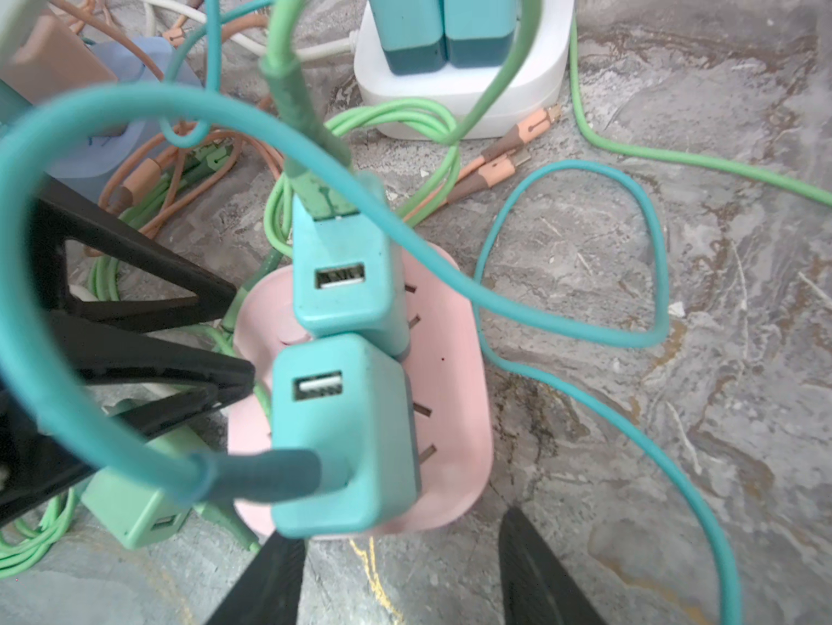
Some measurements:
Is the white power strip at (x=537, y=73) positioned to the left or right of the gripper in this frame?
My answer: right.
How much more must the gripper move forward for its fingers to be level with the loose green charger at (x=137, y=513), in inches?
It's 1.3 inches.
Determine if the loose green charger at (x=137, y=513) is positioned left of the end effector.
Yep
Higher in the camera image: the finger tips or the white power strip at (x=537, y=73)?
In the camera image, the white power strip at (x=537, y=73) appears higher than the finger tips.
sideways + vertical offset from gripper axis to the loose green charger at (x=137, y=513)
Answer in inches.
It's 3.8 inches left and 1.4 inches down.
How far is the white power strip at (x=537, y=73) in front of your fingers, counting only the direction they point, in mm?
Around 115 millimetres forward.
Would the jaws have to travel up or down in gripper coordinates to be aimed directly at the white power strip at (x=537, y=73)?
The gripper should go up.
